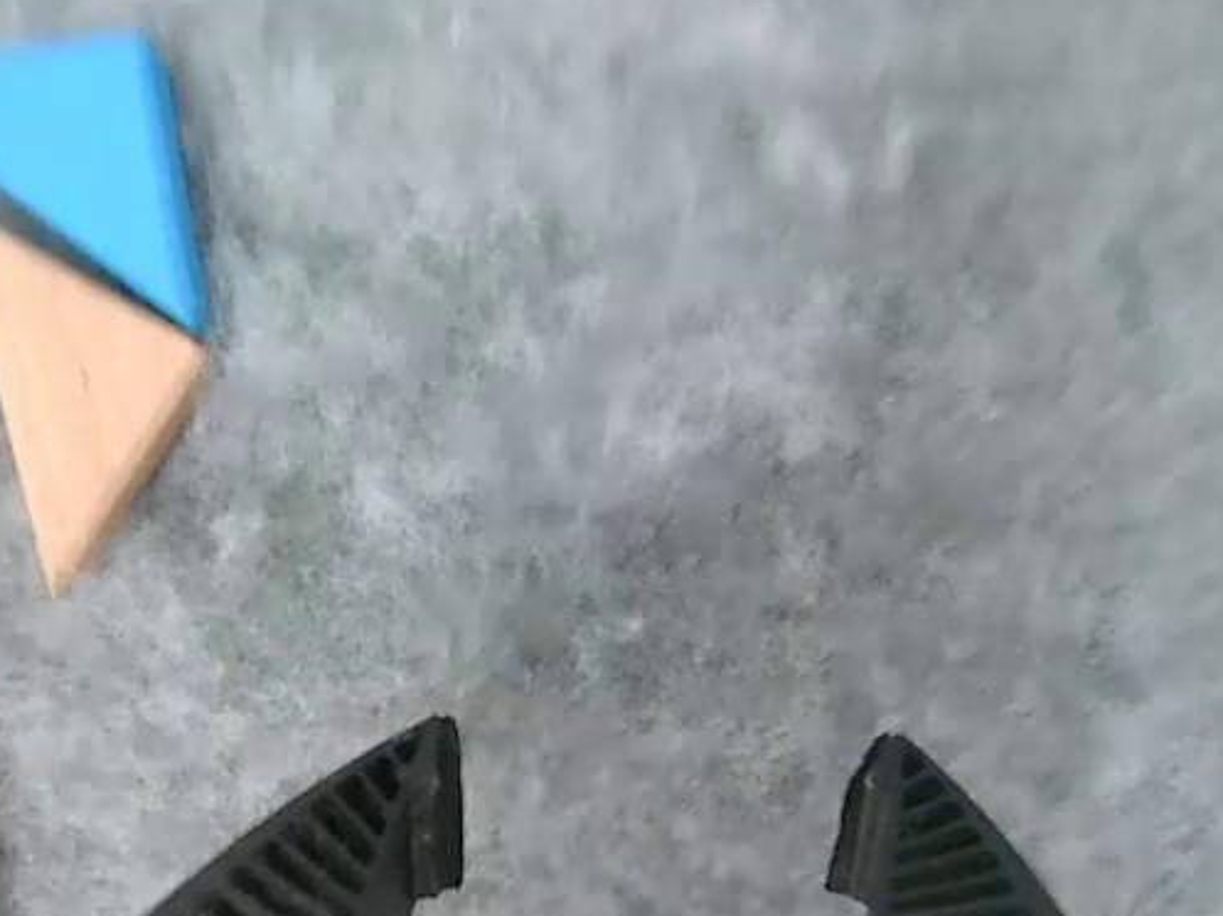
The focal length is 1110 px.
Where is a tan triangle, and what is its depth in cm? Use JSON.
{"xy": [94, 380], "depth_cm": 13.4}
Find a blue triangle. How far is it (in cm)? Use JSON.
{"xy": [67, 124], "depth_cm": 13.2}
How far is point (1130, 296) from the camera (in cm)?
14.9
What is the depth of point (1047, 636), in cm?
15.2
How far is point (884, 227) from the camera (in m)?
0.146
